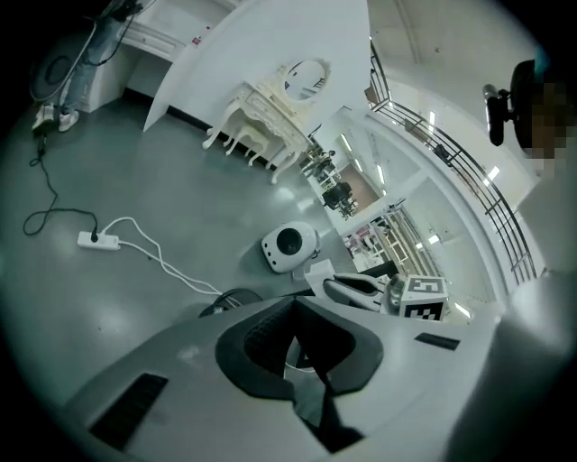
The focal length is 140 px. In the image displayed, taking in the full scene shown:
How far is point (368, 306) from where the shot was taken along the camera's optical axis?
0.181 metres

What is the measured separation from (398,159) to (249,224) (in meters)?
4.433

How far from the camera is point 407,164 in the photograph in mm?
2698

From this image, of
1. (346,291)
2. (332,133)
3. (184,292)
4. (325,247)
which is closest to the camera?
(346,291)

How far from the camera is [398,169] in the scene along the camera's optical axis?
344.8 cm

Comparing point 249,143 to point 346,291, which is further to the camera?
point 249,143

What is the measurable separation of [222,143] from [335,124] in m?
4.718

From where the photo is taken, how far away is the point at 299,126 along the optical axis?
150.7 cm

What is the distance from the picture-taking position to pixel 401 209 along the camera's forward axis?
107.44 inches

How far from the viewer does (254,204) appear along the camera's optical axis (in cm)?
127.3

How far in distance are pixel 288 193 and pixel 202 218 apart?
5.021ft

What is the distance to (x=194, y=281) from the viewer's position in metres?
0.552

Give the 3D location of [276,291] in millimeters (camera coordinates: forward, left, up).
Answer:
(909, 106, -429)

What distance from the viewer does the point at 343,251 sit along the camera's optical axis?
2.691 m

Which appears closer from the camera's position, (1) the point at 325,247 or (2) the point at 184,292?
(2) the point at 184,292

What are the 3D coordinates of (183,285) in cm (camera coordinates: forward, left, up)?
(50.4, 49.4, -25.4)

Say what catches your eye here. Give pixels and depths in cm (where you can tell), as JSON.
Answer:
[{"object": "white power strip", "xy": [100, 243]}, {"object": "white dressing table", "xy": [262, 118], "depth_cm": 108.5}]

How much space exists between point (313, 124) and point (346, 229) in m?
2.171
